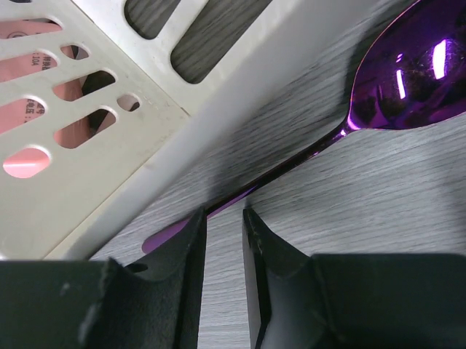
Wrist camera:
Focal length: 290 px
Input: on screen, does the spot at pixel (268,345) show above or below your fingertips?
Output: Below.
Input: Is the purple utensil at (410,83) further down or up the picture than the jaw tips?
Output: Up.
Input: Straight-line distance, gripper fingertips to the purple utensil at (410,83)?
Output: Approximately 9.7 centimetres.
